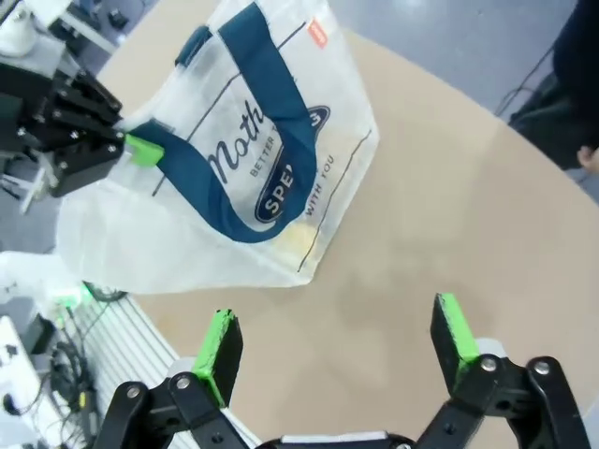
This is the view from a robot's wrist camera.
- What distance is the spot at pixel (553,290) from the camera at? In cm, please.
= 36.0
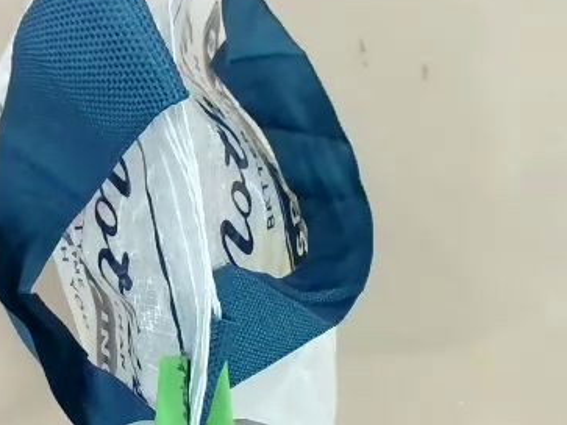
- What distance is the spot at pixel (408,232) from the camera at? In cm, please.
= 44.5
